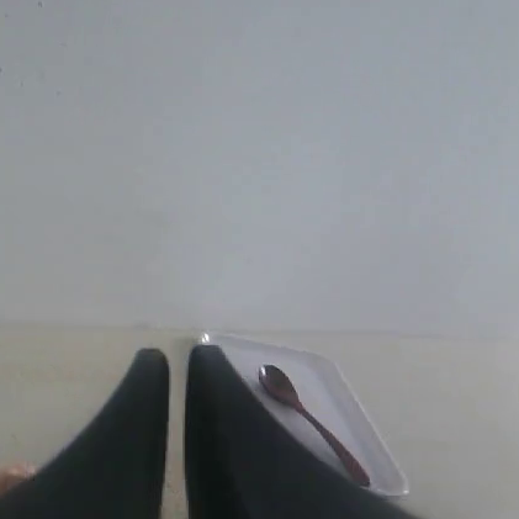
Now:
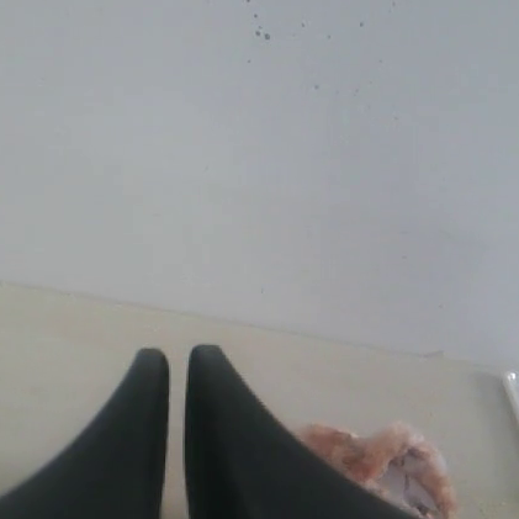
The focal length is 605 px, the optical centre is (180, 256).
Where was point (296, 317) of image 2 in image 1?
[6, 309]
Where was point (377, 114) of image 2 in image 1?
[67, 106]
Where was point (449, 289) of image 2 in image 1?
[149, 267]
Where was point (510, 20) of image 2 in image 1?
[182, 20]
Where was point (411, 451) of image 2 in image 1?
hidden
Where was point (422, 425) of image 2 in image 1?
hidden
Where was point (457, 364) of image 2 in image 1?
[162, 332]
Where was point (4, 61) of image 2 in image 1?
out of view
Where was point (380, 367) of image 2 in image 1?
[90, 349]
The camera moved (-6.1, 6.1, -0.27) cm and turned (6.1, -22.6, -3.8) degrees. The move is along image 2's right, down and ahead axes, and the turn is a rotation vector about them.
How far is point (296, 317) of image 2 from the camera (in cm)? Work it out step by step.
In image 1: (6, 309)
Lens distortion: small
Without the rotation = (6, 309) rotated by (-6.1, 22.6, 3.8) degrees = (244, 369)
Shift in x = 244 - 296 = -52 px
Pixels from centre = 244 - 180 = 64 px
Depth = (focal length * move right - pixels from centre * move ahead) / shift = (605 * (-6.1) - 64 * (-0.27)) / (-52) = (-3690.5 - (-17.28)) / (-52) = -3673.22 / (-52) = 70.6 cm
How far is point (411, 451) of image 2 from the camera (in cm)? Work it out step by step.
In image 1: hidden, so can't triangulate
Estimated depth ~ 34.2 cm
